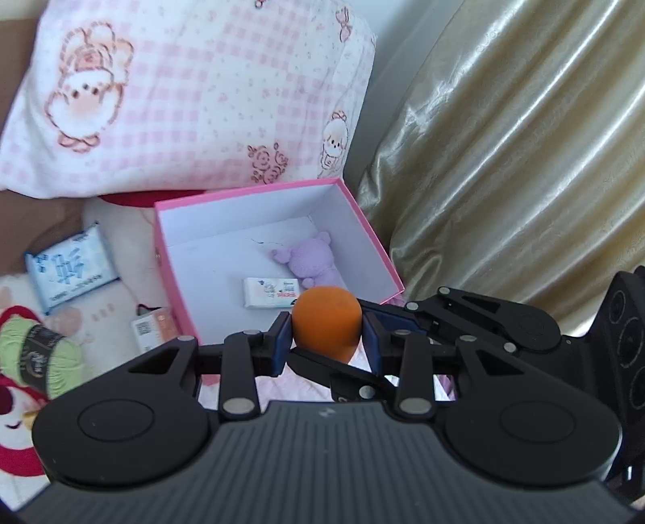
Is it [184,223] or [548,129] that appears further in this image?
[548,129]

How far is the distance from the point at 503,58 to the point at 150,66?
0.731 meters

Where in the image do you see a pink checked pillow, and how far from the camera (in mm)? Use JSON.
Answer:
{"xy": [194, 101], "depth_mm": 346}

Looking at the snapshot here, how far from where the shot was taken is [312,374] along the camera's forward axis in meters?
0.132

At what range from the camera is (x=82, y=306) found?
28.5 cm

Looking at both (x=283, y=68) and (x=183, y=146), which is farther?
(x=283, y=68)

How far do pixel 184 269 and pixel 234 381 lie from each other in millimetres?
362

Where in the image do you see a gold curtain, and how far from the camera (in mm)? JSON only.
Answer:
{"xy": [516, 161], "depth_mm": 598}

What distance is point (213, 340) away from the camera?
360 millimetres

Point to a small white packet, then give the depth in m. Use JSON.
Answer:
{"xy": [270, 292], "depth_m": 0.414}

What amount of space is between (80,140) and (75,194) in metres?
0.074

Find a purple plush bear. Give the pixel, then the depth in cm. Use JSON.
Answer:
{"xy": [311, 262], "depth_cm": 45.7}

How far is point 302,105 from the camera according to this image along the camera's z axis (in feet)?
1.581

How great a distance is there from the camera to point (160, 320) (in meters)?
0.313

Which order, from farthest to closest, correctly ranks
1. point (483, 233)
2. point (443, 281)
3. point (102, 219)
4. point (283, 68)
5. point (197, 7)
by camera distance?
point (443, 281)
point (483, 233)
point (283, 68)
point (102, 219)
point (197, 7)

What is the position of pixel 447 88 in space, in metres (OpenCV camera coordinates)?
(0.293, -0.385, 0.605)

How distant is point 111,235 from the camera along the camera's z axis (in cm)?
34.4

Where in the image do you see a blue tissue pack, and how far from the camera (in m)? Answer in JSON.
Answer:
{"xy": [68, 272], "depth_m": 0.274}

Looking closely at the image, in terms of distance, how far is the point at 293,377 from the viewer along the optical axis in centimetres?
38.8

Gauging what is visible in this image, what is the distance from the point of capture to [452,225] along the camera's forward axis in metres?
0.792

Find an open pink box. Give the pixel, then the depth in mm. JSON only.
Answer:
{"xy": [375, 242], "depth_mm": 443}

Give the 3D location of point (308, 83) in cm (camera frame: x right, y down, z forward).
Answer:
(-2.9, -28.8, 46.8)

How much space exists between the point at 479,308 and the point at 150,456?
0.174m
